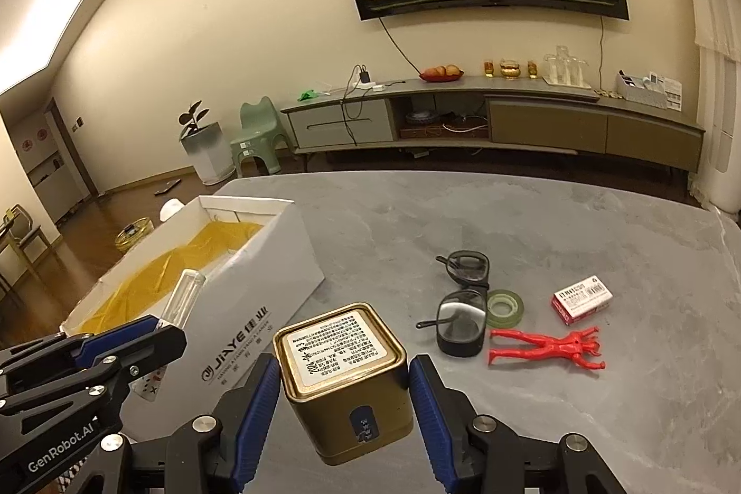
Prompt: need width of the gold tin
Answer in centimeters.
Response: 4.4 cm.

